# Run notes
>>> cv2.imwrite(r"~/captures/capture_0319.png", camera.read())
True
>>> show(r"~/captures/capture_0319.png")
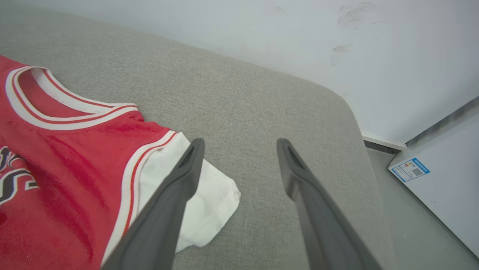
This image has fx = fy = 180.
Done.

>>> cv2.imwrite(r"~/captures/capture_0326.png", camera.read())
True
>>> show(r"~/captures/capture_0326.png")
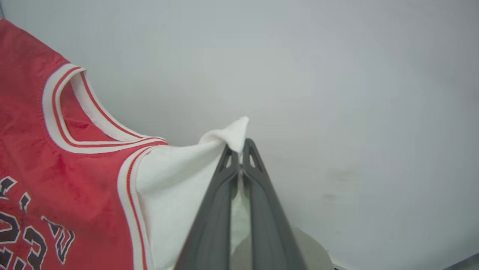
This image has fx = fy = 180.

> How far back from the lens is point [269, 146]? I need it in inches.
23.3 in
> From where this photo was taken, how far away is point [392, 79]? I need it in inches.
16.9 in
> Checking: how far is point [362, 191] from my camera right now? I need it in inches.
22.8 in
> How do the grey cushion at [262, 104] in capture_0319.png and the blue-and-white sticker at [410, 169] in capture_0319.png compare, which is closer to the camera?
the grey cushion
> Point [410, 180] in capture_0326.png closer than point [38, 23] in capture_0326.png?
yes
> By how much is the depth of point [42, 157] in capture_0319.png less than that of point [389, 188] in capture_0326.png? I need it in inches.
14.4 in
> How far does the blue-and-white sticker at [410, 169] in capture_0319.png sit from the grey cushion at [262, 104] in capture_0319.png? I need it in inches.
30.6 in
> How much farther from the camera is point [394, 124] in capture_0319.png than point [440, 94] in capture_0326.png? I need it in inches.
11.5 in
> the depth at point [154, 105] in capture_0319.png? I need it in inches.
10.4 in
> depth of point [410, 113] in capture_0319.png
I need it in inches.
25.7 in
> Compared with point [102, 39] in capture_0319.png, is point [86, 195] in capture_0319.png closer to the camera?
yes
